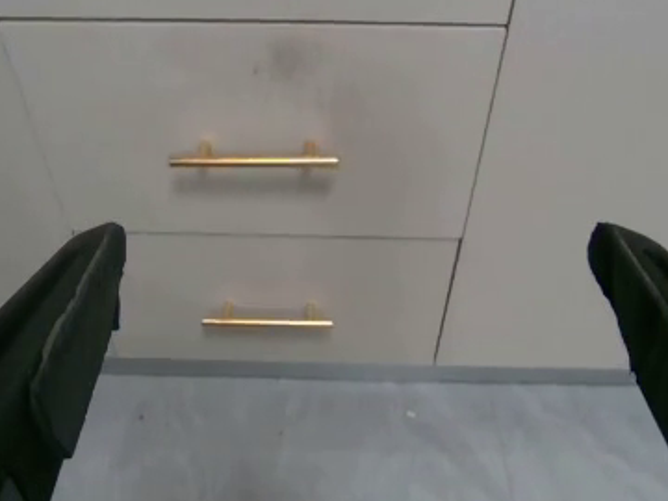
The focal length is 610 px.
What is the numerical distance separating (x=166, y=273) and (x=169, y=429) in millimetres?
240

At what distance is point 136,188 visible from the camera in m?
0.60

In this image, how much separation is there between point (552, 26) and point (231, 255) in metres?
0.39

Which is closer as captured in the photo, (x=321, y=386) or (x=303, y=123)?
(x=303, y=123)

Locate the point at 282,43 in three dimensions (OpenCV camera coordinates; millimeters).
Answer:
(-42, -169, 496)

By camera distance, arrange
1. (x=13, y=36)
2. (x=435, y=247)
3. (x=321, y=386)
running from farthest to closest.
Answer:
(x=321, y=386)
(x=435, y=247)
(x=13, y=36)

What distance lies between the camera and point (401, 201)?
61.7 cm

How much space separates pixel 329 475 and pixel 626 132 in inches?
20.40

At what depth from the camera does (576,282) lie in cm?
71.0

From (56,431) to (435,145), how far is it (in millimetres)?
510

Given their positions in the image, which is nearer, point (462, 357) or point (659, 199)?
point (659, 199)

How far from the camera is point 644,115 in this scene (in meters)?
0.55

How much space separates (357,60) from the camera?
50.7 cm

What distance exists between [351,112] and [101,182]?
0.26m

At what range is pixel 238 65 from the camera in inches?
20.09

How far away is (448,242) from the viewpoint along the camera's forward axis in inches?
25.95

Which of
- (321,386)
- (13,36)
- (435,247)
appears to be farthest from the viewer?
(321,386)

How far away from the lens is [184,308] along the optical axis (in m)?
0.74

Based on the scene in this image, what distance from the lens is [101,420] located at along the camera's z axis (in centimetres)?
81.3

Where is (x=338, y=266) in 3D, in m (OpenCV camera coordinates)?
(0.005, 0.018, 0.684)

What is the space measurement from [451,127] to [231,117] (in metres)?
0.20

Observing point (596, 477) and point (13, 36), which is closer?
point (13, 36)

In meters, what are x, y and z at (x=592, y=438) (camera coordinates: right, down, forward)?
(0.346, 0.253, 0.822)
